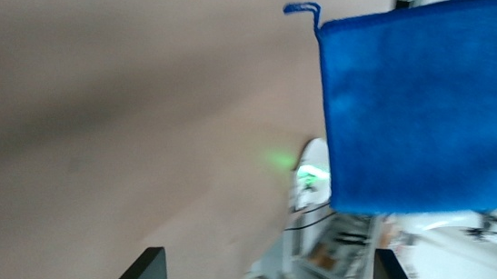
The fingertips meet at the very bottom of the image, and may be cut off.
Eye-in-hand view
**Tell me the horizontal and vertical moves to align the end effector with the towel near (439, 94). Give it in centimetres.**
Slide 11.4 cm to the right and 8.5 cm up.

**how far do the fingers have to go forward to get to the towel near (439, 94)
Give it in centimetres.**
The towel near (439, 94): 9.0 cm.

